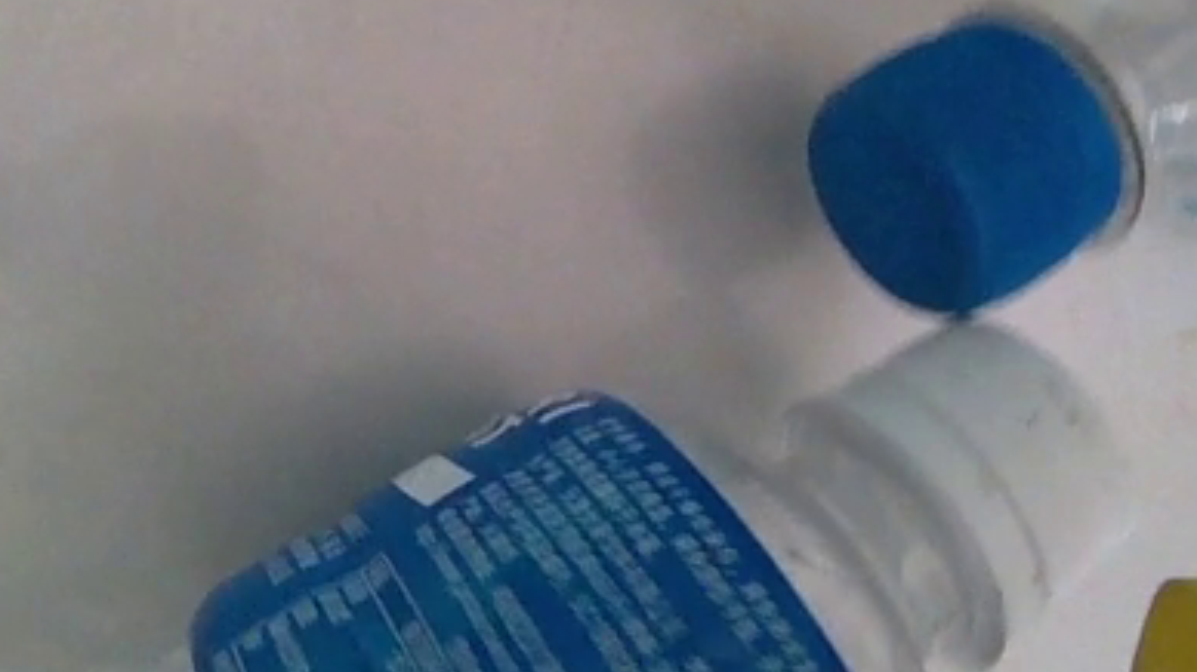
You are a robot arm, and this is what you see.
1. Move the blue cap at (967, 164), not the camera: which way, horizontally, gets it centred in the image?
left
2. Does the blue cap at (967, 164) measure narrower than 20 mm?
no
